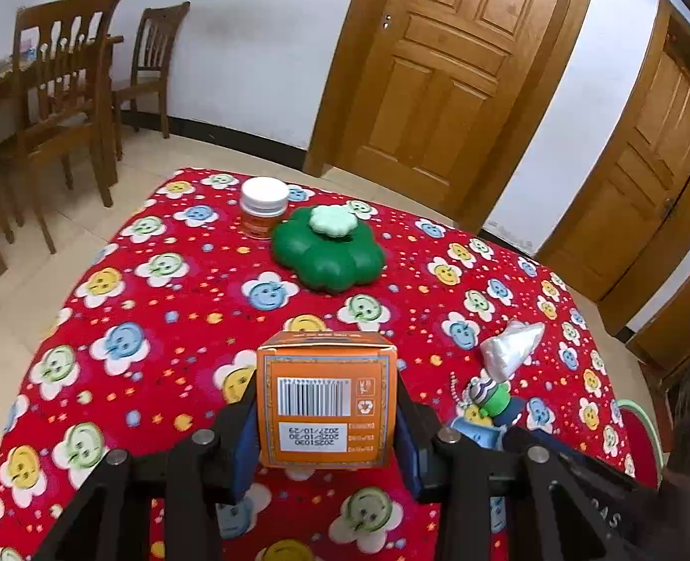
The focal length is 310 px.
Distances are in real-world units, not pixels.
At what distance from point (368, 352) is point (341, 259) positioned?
0.15m

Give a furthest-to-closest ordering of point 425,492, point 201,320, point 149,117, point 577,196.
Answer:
point 149,117
point 577,196
point 201,320
point 425,492

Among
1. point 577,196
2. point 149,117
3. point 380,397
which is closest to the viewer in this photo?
point 380,397

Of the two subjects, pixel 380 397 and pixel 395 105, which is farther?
pixel 395 105

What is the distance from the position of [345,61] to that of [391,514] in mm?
1540

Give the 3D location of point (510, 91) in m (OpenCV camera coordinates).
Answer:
(0.826, -0.945, 1.144)

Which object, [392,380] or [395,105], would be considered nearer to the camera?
[392,380]

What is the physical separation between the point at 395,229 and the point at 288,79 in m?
1.38

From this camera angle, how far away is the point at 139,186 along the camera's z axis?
116.4 centimetres

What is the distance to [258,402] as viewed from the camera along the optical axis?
0.280 feet

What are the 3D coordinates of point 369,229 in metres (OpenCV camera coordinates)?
(0.023, -0.047, 0.279)

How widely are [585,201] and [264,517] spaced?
67.53 inches

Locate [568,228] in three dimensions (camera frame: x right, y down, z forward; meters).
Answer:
(1.173, -0.292, 1.281)

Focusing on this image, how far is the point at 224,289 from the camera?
0.21 metres

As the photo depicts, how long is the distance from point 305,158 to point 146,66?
1.24 meters

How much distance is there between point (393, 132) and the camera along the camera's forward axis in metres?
1.51

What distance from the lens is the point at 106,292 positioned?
172 mm

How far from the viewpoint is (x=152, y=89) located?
4.105ft

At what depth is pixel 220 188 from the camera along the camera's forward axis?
0.30 m

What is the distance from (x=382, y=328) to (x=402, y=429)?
0.471 ft

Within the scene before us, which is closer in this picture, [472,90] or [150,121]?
[472,90]

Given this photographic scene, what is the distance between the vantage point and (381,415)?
87mm

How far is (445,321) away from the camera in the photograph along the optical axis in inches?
9.75
